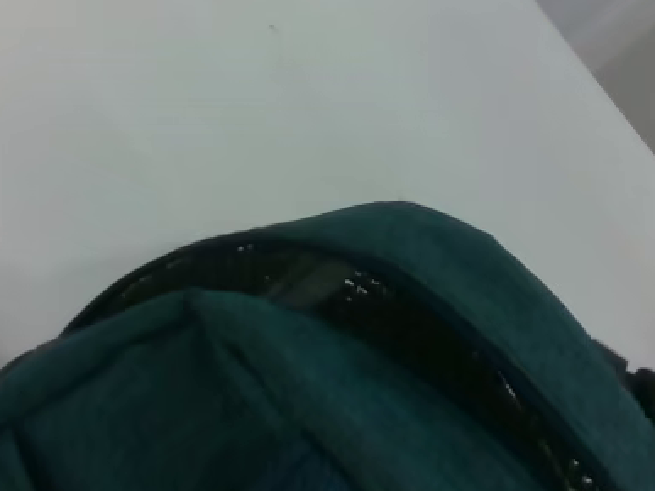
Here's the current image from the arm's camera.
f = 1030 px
Operator: Point (621, 148) and point (202, 87): which is further from the camera?
Robot: Point (621, 148) is the farther one.
Operator: Depth to point (562, 22), please.
Robot: The depth is 1.23 m.
Operator: Please give distance of point (209, 151) from point (93, 39).
Robot: I get 0.07 m.
Operator: Estimate depth: point (236, 55).
Robot: Approximately 0.54 m.
Operator: is point (93, 39) further away than 1.1 m from cam
Robot: No.
Operator: What's the camera depth reading for point (146, 163)?
Robot: The depth is 0.46 m.
Operator: What depth would a depth sensor at the camera report for point (209, 151)?
Robot: Close to 0.49 m.
